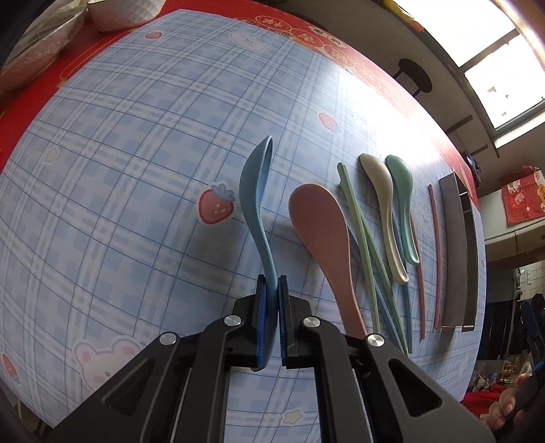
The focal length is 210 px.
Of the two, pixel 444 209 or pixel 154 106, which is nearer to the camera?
pixel 154 106

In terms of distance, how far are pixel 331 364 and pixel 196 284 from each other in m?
0.102

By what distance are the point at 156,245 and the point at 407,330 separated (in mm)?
267

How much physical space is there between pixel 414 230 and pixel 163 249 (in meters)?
0.267

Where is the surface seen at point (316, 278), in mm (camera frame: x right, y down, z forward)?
(36, 41, 161)

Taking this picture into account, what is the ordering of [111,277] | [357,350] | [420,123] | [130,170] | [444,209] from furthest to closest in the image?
[420,123] → [444,209] → [130,170] → [111,277] → [357,350]

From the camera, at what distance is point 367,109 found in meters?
0.265

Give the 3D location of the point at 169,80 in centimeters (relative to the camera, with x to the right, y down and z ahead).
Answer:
(-10.3, -14.8, 15.6)

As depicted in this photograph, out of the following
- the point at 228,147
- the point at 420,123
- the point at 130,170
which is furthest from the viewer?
the point at 420,123

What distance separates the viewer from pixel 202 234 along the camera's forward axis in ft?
0.451

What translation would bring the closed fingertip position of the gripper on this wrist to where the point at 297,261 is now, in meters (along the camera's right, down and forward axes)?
(0.021, -0.008, 0.028)

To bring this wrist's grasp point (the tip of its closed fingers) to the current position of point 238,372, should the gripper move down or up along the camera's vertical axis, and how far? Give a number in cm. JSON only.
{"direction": "down", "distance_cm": 6.8}

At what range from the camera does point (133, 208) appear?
0.123m

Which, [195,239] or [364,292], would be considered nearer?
[195,239]

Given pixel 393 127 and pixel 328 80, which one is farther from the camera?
pixel 393 127

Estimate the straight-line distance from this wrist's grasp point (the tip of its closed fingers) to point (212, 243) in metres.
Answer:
0.046

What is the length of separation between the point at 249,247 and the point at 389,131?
0.296 metres

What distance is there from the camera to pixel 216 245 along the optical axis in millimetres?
139

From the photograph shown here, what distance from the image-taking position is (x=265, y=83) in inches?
7.82

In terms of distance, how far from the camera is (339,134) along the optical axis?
218mm

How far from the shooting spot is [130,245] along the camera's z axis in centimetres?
11.7

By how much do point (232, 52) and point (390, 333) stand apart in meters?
0.381

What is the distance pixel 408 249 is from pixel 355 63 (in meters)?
0.397

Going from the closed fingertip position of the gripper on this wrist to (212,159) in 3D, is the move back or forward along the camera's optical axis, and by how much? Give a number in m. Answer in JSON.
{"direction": "forward", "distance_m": 0.023}

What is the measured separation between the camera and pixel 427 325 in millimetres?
205

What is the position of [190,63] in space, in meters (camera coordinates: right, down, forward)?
(-0.091, -0.184, 0.171)

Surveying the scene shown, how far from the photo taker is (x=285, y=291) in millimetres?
101
